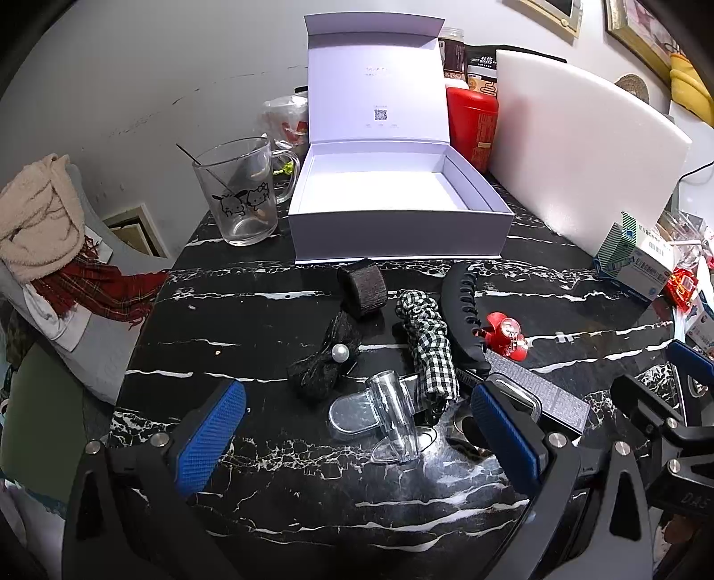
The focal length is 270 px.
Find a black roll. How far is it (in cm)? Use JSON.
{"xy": [363, 287], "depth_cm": 20.3}
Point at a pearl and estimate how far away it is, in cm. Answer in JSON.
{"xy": [340, 353], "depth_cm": 16.7}
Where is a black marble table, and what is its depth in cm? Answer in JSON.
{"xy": [250, 321], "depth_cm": 22.9}
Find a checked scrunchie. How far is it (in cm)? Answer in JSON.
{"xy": [429, 344], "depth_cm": 17.2}
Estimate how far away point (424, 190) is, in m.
0.369
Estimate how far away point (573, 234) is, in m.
0.296
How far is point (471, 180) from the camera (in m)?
0.319
